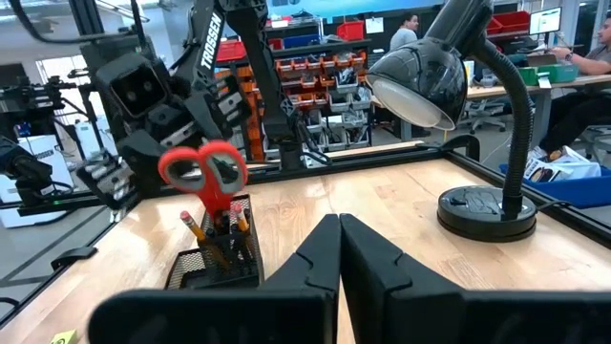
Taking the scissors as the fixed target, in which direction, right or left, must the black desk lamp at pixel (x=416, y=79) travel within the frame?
left
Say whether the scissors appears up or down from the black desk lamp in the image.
down
